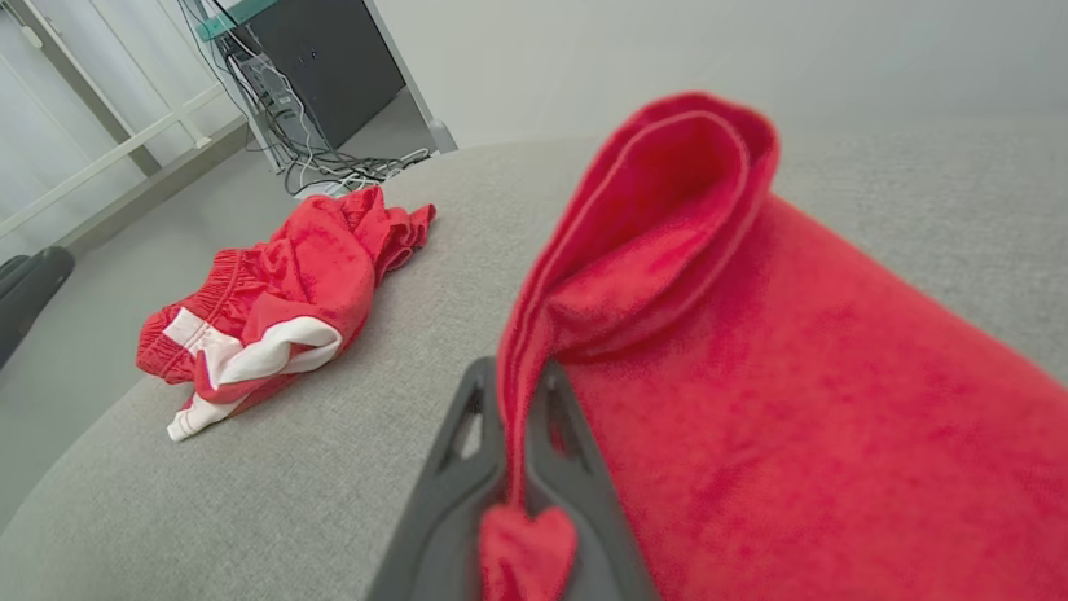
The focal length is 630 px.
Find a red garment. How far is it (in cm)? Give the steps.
Location: (205, 340)
Edge pixels: (160, 376), (433, 208)
Apparent size = √((433 - 160)² + (376 - 208)²) = 321 px
True size ≈ 19.7 cm
Depth = focal length · true size / apparent size = 630 · 19.7 / 321 = 38.7 cm
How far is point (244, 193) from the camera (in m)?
2.30
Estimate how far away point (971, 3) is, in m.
0.48
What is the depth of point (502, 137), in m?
0.99
